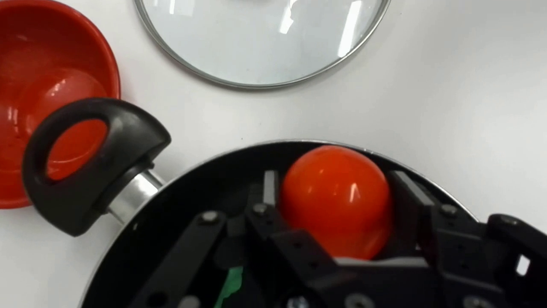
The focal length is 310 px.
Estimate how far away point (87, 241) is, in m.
0.277
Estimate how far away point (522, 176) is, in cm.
26.7
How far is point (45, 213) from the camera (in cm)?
18.2
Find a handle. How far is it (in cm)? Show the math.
Location: (104, 164)
Opposite edges: (35, 207), (133, 105)
Span in the image = sqrt((133 - 35)^2 + (207 - 105)^2) = 141 px
True span ≈ 8.2 cm
Depth = focal length * true span / span in the image = 310 * 8.2 / 141 = 18.0 cm
